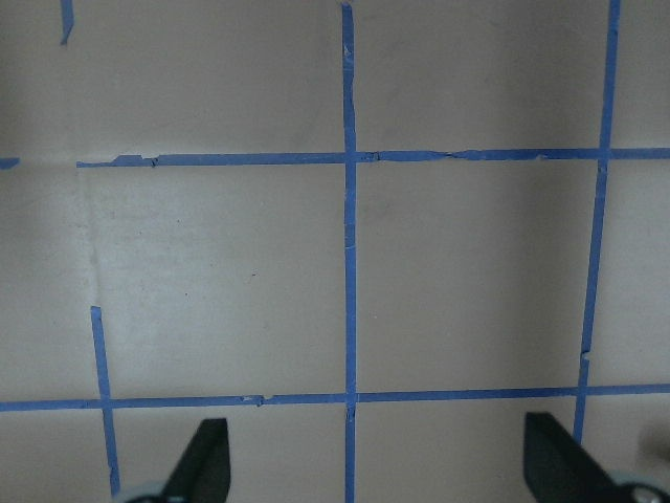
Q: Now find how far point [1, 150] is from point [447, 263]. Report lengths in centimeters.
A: 42.8
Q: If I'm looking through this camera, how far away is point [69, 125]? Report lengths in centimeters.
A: 44.0
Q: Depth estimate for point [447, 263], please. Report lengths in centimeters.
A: 47.5
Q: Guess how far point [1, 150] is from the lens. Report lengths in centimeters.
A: 44.2
